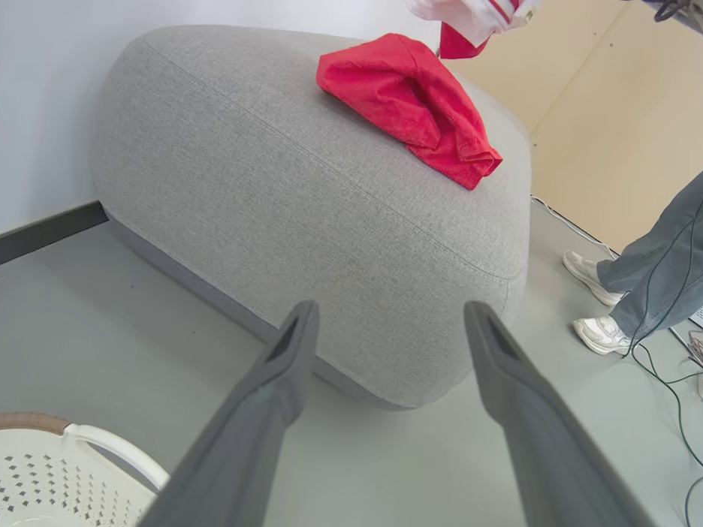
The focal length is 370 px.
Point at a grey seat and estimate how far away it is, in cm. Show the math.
Location: (270, 200)
Opposite edges: (124, 51), (517, 310)
Apparent size = √((517 − 124)² + (310 − 51)²) = 471 px
True size ≈ 50.3 cm
Distance from the camera = focal length × true size ÷ apparent size = 370 × 50.3 ÷ 471 = 39.5 cm
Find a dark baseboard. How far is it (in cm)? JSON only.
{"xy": [73, 220], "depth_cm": 50.3}
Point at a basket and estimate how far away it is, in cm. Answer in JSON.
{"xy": [17, 481], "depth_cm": 25.2}
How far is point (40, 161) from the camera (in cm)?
41.4
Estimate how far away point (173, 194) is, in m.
0.391
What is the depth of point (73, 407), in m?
0.373
